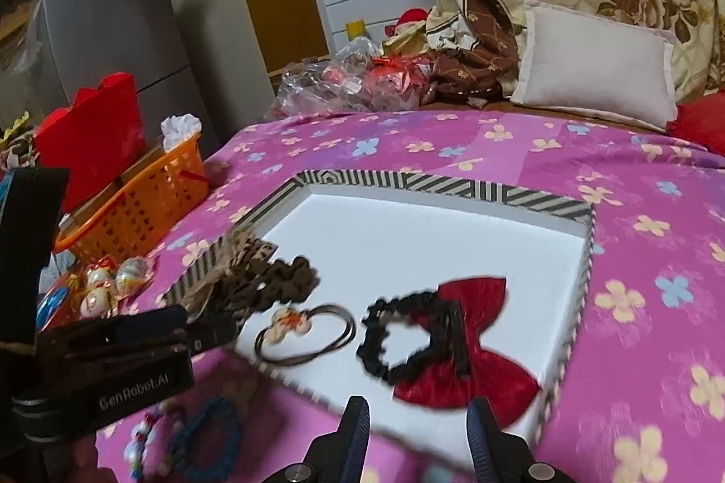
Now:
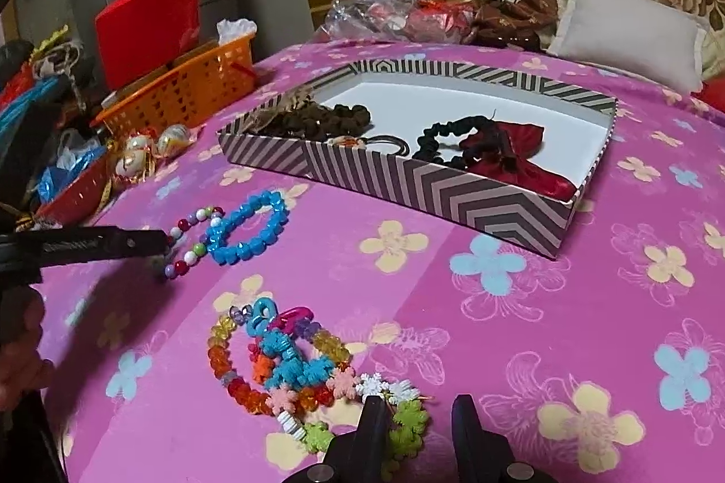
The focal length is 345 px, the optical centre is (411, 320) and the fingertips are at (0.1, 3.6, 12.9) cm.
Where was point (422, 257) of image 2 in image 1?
out of view
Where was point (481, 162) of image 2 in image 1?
[429, 366]
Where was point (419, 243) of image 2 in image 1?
out of view
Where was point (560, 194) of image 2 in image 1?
[516, 405]
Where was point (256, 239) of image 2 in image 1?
[217, 466]
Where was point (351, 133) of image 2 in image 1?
[294, 302]
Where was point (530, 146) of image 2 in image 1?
[489, 317]
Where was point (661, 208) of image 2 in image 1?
[644, 363]
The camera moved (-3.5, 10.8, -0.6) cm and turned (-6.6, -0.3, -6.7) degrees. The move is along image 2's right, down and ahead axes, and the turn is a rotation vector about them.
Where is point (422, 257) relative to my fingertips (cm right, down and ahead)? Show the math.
Match in image 1: out of view, so can't triangulate
Estimated depth: about 18.0 cm
Right of the camera = (x - centre x) * depth / focal length = (422 - 411) * 18.0 / 345 = 0.6 cm
Down from the camera = (y - centre y) * depth / focal length = (257 - 320) * 18.0 / 345 = -3.3 cm
From the fingertips = (right, down, depth) - fingertips = (0.6, -3.3, 18.0) - (0.1, 3.6, 12.9) = (0.5, -6.9, 5.1) cm
Is that point where the fingertips would close? no
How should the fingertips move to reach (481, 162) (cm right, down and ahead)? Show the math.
Match in image 1: (429, 366)
Lens distortion: too large to triangulate
Estimated depth: about 20.1 cm
Right of the camera: about 4.5 cm
Down from the camera: about -10.2 cm
From the fingertips = (right, down, depth) - fingertips = (4.5, -10.2, 20.1) - (0.1, 3.6, 12.9) = (4.4, -13.8, 7.2) cm
Is that point where the fingertips would close? no
